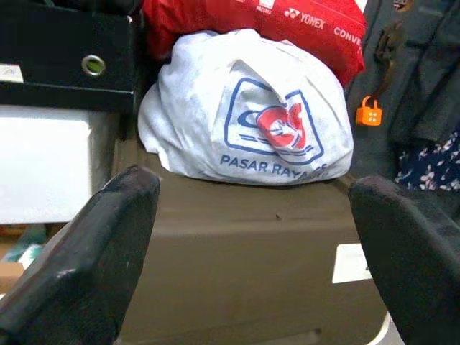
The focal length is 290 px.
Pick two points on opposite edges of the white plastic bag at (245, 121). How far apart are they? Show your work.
True span ≈ 23.7 cm
Edge pixels: (242, 182), (251, 30)
Span in the image = √((251 − 242)² + (182 − 30)²) = 152 px
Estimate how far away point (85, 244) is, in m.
0.06
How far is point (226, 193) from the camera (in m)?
0.41
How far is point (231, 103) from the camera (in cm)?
39.4
